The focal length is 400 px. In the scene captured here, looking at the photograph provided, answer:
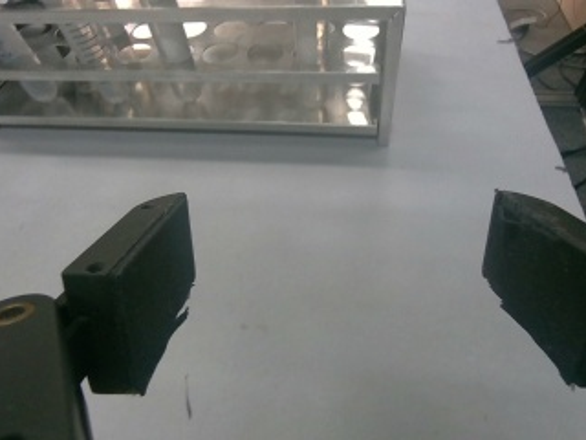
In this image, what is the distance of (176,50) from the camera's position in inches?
7.31

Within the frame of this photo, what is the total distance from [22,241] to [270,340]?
13.2 centimetres

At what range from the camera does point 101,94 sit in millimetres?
214

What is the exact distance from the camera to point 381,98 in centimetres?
18.7

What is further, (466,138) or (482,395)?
(466,138)

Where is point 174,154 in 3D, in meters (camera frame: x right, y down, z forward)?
(-0.064, -0.036, 0.221)

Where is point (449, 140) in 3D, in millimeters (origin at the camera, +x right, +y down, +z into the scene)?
(84, -42, 208)

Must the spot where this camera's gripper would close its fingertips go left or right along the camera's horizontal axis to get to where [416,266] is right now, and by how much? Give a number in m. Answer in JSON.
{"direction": "right", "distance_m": 0.037}

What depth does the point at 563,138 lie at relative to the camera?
1.177m

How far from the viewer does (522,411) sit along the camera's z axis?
128 mm

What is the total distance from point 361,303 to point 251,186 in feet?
0.270

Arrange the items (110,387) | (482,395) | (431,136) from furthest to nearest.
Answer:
(431,136)
(482,395)
(110,387)

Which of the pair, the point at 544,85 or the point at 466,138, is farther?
the point at 544,85

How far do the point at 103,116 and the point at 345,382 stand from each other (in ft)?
0.625

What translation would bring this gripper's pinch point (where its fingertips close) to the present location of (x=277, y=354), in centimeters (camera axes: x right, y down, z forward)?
(-2.0, 4.3, 3.6)

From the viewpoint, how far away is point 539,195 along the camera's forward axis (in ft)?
0.588

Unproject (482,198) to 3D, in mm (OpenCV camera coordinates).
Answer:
(88, -10, 180)

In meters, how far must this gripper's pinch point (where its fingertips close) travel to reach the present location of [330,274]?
0.057

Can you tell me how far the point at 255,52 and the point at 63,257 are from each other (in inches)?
5.04

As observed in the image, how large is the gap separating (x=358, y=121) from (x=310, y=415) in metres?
0.138

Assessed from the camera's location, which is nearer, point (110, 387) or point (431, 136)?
point (110, 387)

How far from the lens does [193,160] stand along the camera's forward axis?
217 mm

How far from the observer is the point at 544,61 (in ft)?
3.908

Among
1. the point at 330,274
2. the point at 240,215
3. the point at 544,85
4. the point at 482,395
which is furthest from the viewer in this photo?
the point at 544,85

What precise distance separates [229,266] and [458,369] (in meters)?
0.099

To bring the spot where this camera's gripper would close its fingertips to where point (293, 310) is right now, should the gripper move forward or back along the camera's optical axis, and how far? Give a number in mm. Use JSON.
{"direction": "forward", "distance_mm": 46}

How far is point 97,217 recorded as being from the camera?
0.651 feet
